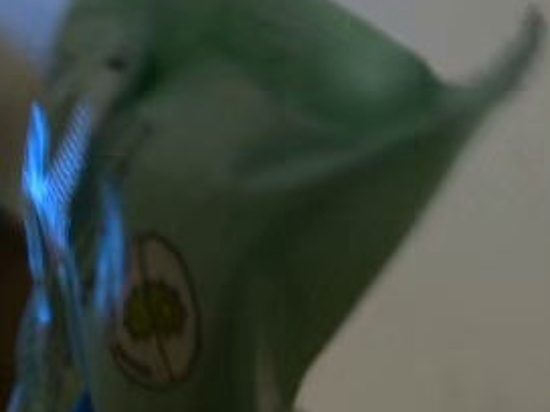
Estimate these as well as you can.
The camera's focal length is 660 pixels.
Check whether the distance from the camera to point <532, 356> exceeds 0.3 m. yes
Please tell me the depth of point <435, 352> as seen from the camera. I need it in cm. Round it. Its depth is about 46 cm.
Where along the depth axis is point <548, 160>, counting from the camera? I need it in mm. Approximately 335 mm.
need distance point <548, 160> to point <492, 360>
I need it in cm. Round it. I'd say 17 cm.
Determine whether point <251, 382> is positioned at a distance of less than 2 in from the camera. no
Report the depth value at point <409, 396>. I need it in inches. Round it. Point <409, 396> sits about 20 in away.
